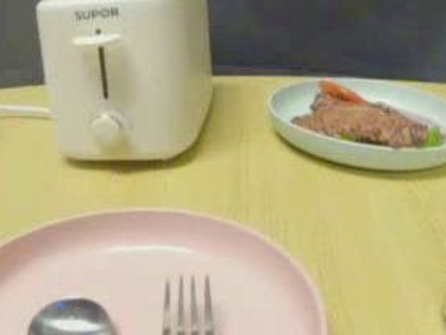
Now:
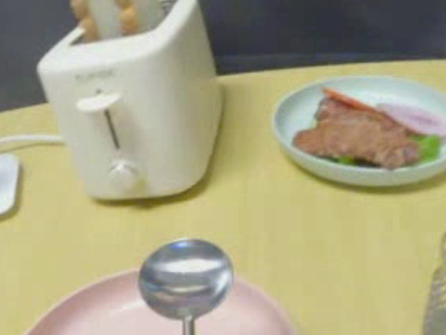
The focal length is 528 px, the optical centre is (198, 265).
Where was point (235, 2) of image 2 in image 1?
[235, 9]
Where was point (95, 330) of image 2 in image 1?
[54, 275]
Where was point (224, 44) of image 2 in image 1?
[219, 47]
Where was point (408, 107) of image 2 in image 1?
[406, 109]
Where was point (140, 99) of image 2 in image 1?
[141, 43]
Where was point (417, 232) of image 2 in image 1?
[426, 214]
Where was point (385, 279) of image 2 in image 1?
[393, 252]
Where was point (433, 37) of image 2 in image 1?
[426, 63]
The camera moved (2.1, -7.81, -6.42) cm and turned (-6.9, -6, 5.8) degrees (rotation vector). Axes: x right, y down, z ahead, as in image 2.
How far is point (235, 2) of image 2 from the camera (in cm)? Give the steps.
In image 1: (235, 9)
Lens distortion: too large to triangulate
Depth by eye ≈ 72.3 cm
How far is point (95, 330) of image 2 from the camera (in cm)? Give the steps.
In image 1: (54, 275)
Lens distortion: too large to triangulate
Depth by eye ≈ 39.0 cm
